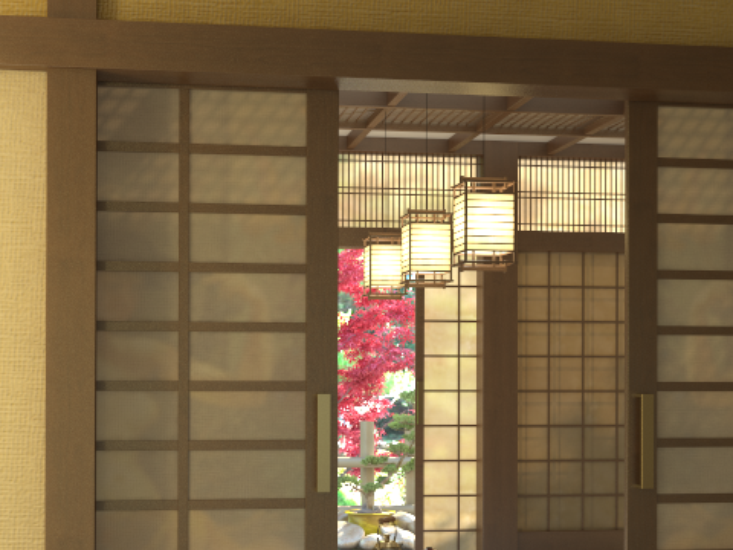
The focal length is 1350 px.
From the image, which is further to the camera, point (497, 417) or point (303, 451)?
point (497, 417)

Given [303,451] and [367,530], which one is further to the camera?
[367,530]

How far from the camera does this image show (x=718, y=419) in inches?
172

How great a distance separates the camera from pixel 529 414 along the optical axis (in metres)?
9.65

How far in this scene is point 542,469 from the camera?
9.64 m

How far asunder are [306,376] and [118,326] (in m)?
0.59

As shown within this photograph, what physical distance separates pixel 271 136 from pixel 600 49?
1040 millimetres

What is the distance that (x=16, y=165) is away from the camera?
3.93 m

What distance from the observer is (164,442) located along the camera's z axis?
407cm

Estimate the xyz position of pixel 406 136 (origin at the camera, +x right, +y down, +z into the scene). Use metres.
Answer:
(0.28, -0.96, 9.51)

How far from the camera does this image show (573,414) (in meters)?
9.71

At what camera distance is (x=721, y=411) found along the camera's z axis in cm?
438

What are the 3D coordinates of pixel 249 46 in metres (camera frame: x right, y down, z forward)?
(-0.34, -0.66, 4.00)

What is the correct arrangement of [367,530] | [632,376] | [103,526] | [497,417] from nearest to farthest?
[103,526] < [632,376] < [497,417] < [367,530]

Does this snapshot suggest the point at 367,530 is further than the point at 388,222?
Yes

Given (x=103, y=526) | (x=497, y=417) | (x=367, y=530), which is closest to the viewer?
(x=103, y=526)

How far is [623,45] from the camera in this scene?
4194 mm

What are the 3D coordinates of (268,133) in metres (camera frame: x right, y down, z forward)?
(-0.30, -0.43, 4.19)

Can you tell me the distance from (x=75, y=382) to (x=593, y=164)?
658 centimetres

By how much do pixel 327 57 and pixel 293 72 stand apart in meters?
0.11

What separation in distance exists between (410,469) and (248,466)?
295 inches

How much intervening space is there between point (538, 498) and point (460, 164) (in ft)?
8.04

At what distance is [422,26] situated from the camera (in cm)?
416
